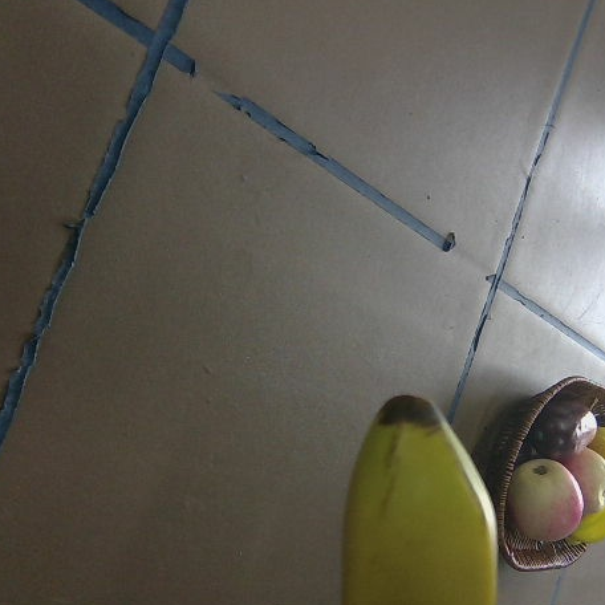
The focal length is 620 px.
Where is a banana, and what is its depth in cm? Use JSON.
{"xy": [418, 523], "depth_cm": 12.9}
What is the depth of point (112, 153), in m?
0.333
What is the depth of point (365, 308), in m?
0.495
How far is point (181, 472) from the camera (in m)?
0.398
